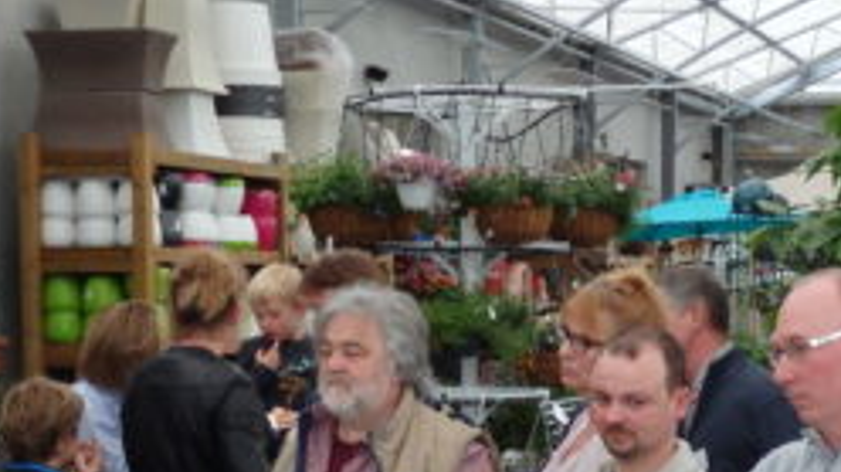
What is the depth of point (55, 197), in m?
6.809
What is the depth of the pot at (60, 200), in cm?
686.9
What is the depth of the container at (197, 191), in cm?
711.7
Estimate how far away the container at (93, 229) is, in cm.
687.6
